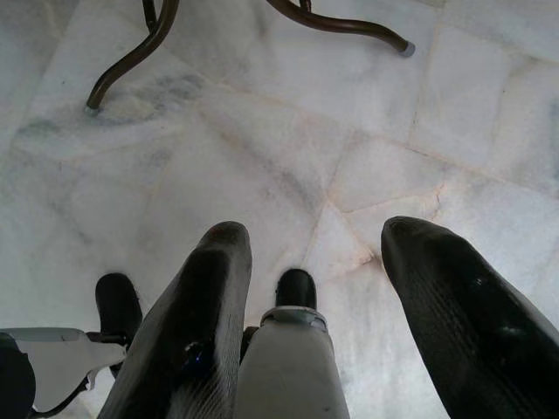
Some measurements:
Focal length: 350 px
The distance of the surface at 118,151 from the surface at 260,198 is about three hundred millimetres.
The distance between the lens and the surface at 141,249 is six hundred sixty-seven millimetres.
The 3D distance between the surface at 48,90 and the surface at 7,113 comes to ninety-five millimetres.
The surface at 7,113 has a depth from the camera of seven hundred twenty millimetres.
